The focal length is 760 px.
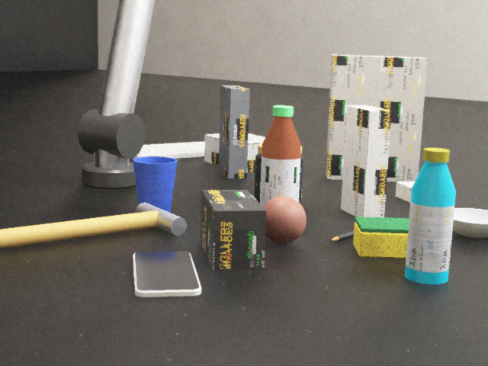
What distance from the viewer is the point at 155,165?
1184 mm

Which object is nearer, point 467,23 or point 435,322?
point 435,322

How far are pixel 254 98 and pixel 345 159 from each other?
7.058ft

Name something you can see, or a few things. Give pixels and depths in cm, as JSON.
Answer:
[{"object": "sponge", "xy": [381, 237], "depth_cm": 101.8}, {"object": "box", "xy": [383, 91], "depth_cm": 152.6}]

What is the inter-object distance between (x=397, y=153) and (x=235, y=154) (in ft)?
1.088

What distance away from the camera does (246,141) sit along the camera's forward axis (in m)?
1.533

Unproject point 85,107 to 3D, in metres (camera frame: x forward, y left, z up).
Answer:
(2.817, 0.589, 0.281)

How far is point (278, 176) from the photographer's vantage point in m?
1.118

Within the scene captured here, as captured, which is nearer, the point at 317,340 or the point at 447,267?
the point at 317,340

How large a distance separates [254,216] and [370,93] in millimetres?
666

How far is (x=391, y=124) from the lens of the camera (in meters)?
1.539

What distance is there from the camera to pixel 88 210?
4.050ft

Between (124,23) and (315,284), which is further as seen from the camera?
(124,23)

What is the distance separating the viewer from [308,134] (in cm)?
225.3

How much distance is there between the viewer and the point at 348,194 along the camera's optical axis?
1274 millimetres

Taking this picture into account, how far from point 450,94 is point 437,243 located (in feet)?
9.885

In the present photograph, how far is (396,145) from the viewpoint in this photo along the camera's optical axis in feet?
5.073

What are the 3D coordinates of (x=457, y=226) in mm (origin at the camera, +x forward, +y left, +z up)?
(1130, -318, -65)
